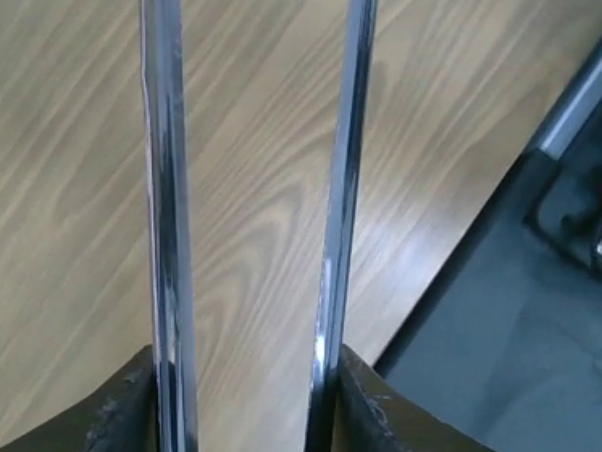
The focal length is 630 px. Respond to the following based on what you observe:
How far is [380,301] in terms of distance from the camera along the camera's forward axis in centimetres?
27.5

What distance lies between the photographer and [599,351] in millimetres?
287

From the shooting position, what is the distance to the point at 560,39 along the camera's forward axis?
0.988 ft

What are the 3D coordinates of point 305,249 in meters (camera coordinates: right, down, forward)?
(0.002, 0.010, 0.272)

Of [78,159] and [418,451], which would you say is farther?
[78,159]

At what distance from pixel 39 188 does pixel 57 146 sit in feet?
0.062

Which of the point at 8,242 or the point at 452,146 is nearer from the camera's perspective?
the point at 8,242

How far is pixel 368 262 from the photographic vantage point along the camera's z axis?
27.6 cm

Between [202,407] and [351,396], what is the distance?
0.161 metres

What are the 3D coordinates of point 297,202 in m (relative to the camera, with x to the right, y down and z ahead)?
(-0.002, -0.010, 0.273)

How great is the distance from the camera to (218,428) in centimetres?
25.8

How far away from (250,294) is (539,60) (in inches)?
6.58

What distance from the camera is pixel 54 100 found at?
25.8 centimetres

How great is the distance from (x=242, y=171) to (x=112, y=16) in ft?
0.276

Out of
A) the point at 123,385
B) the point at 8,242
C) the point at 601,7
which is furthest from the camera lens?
the point at 601,7

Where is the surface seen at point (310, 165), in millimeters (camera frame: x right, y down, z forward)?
(4, -25, 275)

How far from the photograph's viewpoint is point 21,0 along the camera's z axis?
260 millimetres

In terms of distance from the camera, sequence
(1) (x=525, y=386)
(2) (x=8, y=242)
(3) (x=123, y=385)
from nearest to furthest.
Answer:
(3) (x=123, y=385) < (2) (x=8, y=242) < (1) (x=525, y=386)

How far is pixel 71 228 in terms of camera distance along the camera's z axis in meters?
0.255

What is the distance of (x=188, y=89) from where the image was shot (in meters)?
0.269

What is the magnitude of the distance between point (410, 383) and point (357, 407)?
0.574 feet

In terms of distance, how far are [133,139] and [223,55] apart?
52mm
